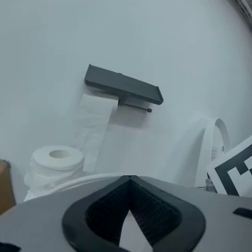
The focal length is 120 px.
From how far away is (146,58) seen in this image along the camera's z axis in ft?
1.48

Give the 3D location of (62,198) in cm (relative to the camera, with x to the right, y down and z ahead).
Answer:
(-4.4, 5.1, 7.0)

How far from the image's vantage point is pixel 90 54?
376 mm

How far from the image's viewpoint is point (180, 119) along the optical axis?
57.1 centimetres

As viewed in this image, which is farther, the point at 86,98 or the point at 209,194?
the point at 86,98

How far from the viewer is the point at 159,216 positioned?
0.229ft

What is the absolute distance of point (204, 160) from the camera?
0.49 metres

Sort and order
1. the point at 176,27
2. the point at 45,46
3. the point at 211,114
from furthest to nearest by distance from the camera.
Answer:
the point at 211,114, the point at 176,27, the point at 45,46

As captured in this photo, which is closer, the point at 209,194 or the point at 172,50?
the point at 209,194

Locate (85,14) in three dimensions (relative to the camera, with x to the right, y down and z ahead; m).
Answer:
(-0.166, -0.437, 0.333)

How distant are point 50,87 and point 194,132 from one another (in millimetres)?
731

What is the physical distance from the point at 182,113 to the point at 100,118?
1.401 feet

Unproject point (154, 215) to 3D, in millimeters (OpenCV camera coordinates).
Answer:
(21, 66, 74)

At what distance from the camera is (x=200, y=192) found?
2.97 inches

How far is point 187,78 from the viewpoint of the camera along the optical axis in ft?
1.79

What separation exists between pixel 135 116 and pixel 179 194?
42.0 centimetres

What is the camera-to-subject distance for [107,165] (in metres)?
0.48

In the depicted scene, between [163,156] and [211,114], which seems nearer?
[163,156]

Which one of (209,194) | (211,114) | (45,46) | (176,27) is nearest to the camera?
(209,194)

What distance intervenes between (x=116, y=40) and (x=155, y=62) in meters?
0.19

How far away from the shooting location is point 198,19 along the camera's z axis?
1.689 feet

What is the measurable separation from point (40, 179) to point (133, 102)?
387 mm

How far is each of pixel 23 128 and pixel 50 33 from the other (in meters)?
0.36
